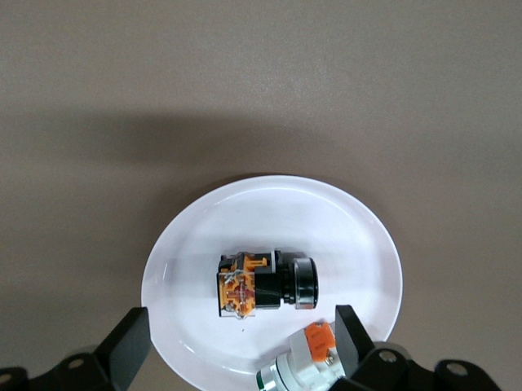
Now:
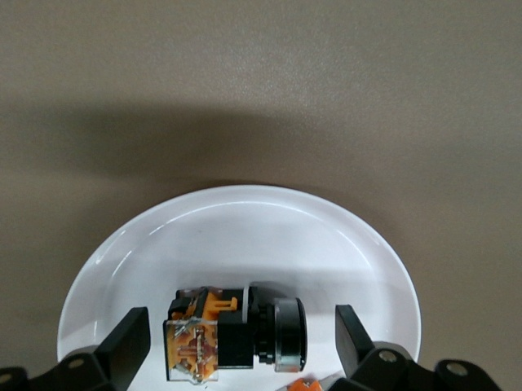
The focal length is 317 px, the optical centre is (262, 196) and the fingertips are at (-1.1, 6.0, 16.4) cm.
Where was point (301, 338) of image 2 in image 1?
[314, 284]
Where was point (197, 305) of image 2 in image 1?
[238, 263]
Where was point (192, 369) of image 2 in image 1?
[237, 308]
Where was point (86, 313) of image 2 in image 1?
[159, 272]
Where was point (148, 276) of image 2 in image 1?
[201, 244]
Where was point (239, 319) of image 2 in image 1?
[269, 270]
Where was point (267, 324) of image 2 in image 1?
[289, 275]
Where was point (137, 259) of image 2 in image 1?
[193, 233]
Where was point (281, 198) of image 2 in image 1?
[297, 184]
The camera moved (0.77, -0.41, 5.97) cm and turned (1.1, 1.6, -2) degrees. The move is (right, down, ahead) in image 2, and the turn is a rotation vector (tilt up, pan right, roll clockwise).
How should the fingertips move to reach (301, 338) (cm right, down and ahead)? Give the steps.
Same point in image 1: (314, 284)
Lens distortion: small
Without the rotation = (314, 284) rotated by (-1.1, -1.6, 2) degrees = (302, 292)
Shift in y = 292 − 338 = -46 px
Pixels from centre = 292 − 196 = 96 px
Depth = (focal length × move down − pixels from centre × move ahead) ÷ shift = (317 × (-0.41) − 96 × 5.97) ÷ (-46) = (-129.97 − 573.12) ÷ (-46) = -703.09 ÷ (-46) = 15.3 cm
Right of the camera = (x − centre x) × depth ÷ focal length = (301 − 262) × 15.3 ÷ 317 = 1.9 cm
Down from the camera = (y − centre y) × depth ÷ focal length = (338 − 196) × 15.3 ÷ 317 = 6.9 cm
Offset = (right, down, depth) − fingertips = (1.9, 6.9, 15.3) − (-1.1, 6.0, 16.4) = (3.0, 0.9, -1.1) cm
Is that point where the fingertips would close? maybe
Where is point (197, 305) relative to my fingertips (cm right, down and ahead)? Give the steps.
Same point in image 1: (238, 263)
Lens distortion: small
Without the rotation = (238, 263) rotated by (-1.1, -1.6, 2) degrees = (227, 269)
Shift in y = 269 − 305 = -36 px
Pixels from centre = 269 − 196 = 73 px
Depth = (focal length × move down − pixels from centre × move ahead) ÷ shift = (317 × (-0.41) − 73 × 5.97) ÷ (-36) = (-129.97 − 435.81) ÷ (-36) = -565.78 ÷ (-36) = 15.7 cm
Right of the camera = (x − centre x) × depth ÷ focal length = (197 − 262) × 15.7 ÷ 317 = -3.2 cm
Down from the camera = (y − centre y) × depth ÷ focal length = (305 − 196) × 15.7 ÷ 317 = 5.4 cm
Offset = (right, down, depth) − fingertips = (-3.2, 5.4, 15.7) − (-1.1, 6.0, 16.4) = (-2.1, -0.6, -0.7) cm
Is that point where the fingertips would close? maybe
